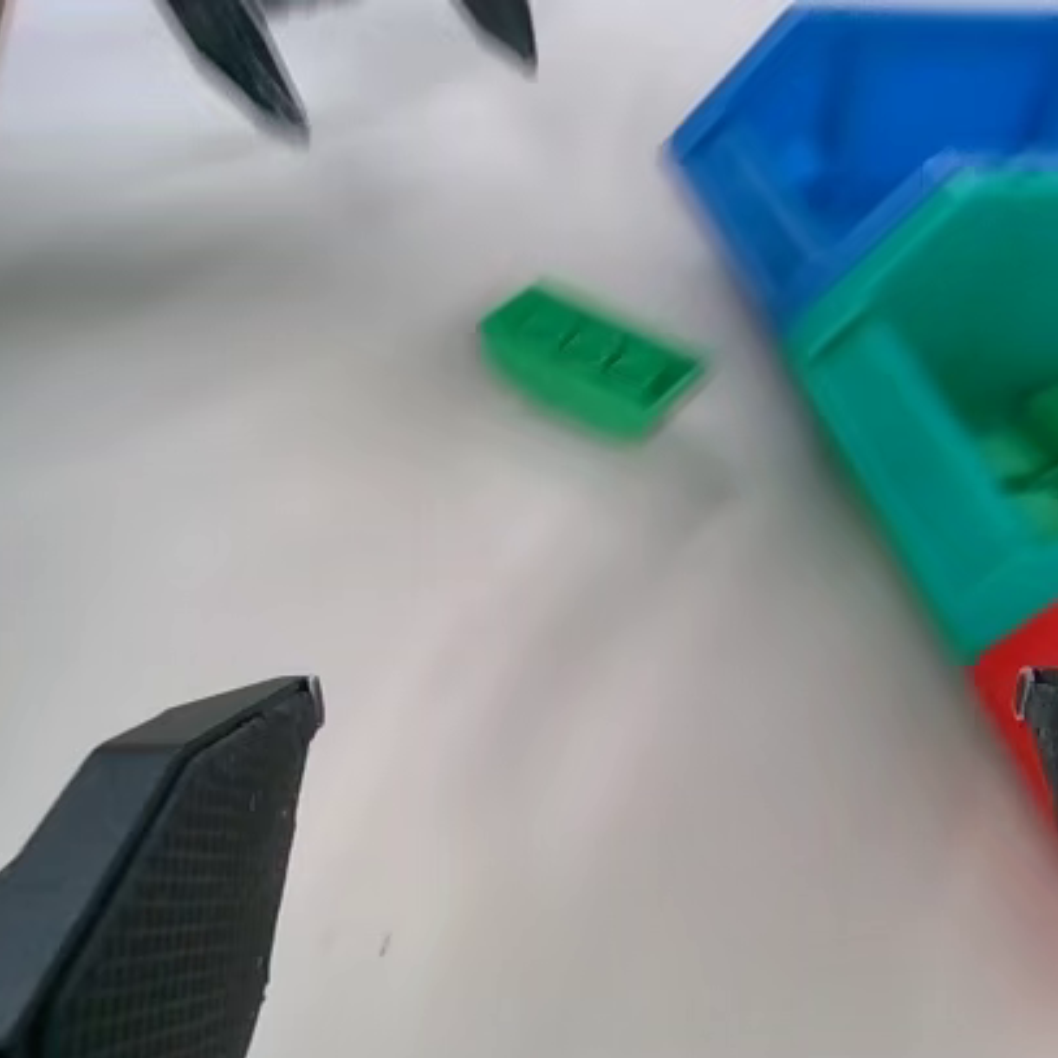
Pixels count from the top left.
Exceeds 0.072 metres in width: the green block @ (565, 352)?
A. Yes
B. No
B.
